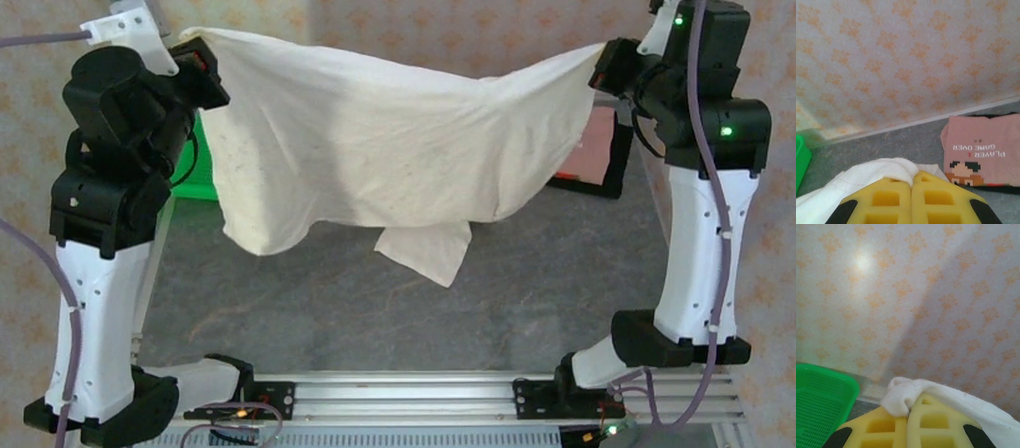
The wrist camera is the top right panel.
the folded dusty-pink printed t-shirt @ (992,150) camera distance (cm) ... 49.0
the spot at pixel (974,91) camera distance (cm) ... 63.4
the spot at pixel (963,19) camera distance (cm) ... 44.3
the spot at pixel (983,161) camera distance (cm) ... 48.7
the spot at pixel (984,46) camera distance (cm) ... 50.1
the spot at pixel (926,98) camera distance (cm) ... 65.5
